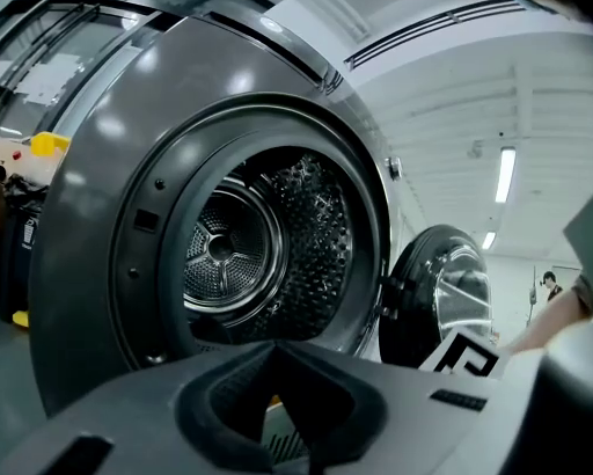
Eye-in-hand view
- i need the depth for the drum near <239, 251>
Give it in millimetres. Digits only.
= 640
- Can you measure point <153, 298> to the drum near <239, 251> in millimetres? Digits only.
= 549
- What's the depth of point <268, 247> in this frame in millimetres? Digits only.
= 719
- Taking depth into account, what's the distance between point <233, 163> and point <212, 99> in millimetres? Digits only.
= 63
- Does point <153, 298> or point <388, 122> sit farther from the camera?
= point <388, 122>
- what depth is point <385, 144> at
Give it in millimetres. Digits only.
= 381
